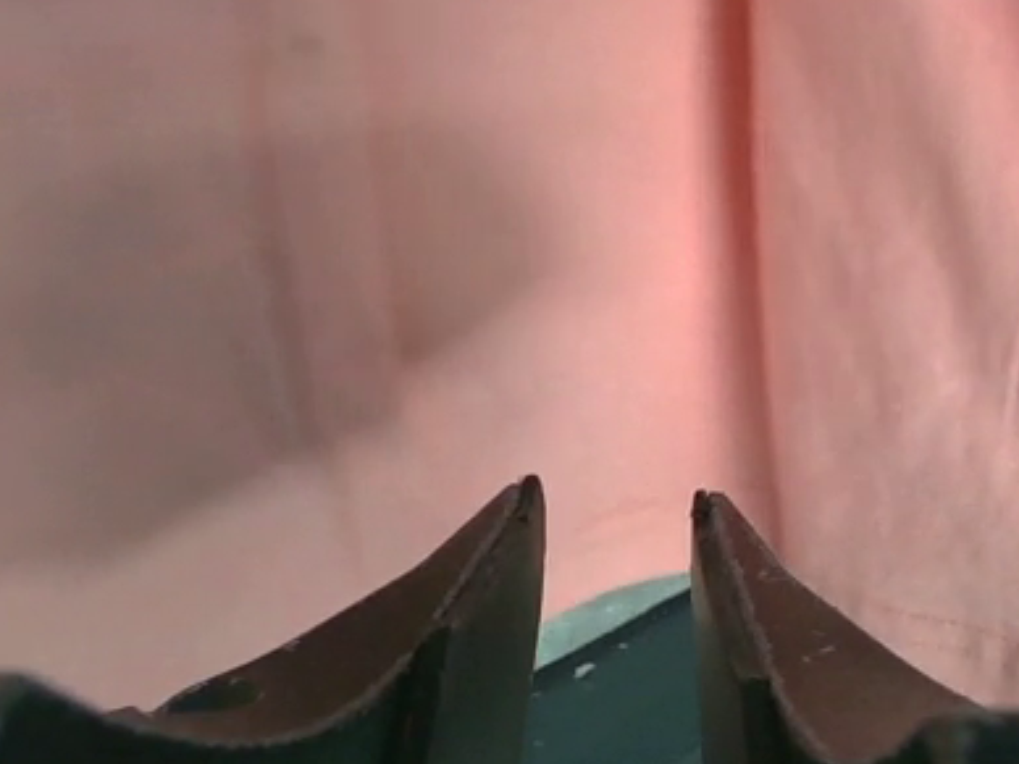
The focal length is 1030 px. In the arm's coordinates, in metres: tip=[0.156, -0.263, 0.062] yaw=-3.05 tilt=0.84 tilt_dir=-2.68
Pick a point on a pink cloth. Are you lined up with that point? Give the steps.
Pink cloth: at (347, 143)
Where the gripper would land if lowered vertically: (408, 367)
Offset right in the picture ≈ -0.005 m
Offset up in the picture ≈ 0.043 m
Picture right, in the arm's axes = (cos(yaw), sin(yaw)) = (cos(-3.05), sin(-3.05)) = (-0.996, -0.091)
Picture up, in the arm's axes = (-sin(yaw), cos(yaw)) = (0.091, -0.996)
Move = offset right · picture right + offset up · picture up = -0.005 · (-0.996, -0.091) + 0.043 · (0.091, -0.996) = (0.009, -0.042) m
New position = tip + move = (0.156, -0.263) + (0.009, -0.042) = (0.165, -0.305) m
Length of the move = √(0.009² + (-0.042)²) = 0.043 m
Lined up (within 0.02 m)? 0.043 ≥ 0.02, so no
